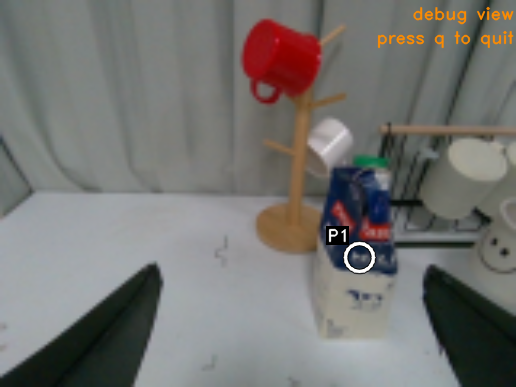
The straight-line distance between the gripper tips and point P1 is 22 centimetres.
